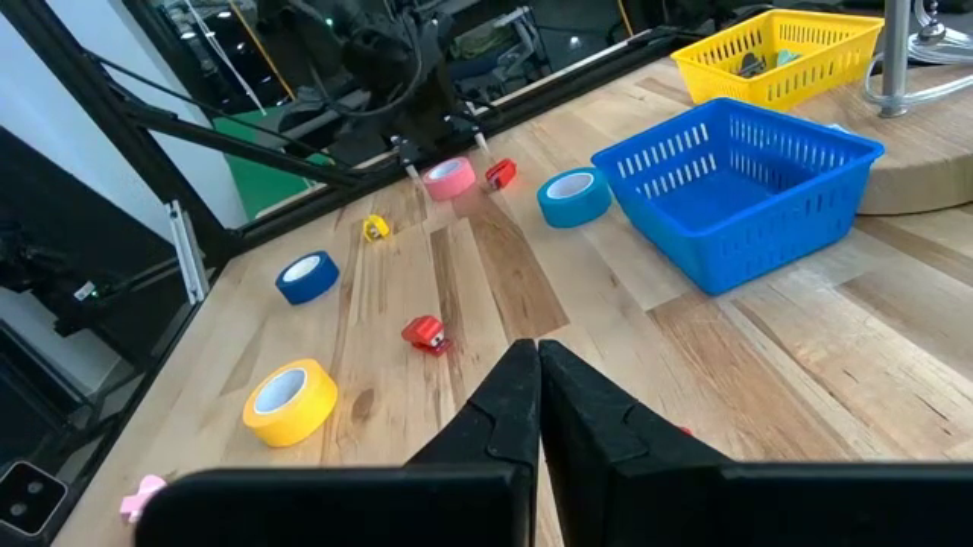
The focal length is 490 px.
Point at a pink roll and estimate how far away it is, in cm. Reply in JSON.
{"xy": [450, 177], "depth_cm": 58.1}
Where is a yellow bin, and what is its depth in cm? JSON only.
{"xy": [771, 37], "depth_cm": 49.8}
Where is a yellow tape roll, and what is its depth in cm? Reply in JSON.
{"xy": [292, 400], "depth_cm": 33.0}
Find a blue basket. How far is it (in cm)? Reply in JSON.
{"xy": [738, 180], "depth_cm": 37.4}
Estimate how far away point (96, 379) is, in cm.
281.3
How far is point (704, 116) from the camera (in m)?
0.371
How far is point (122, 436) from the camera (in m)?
0.438
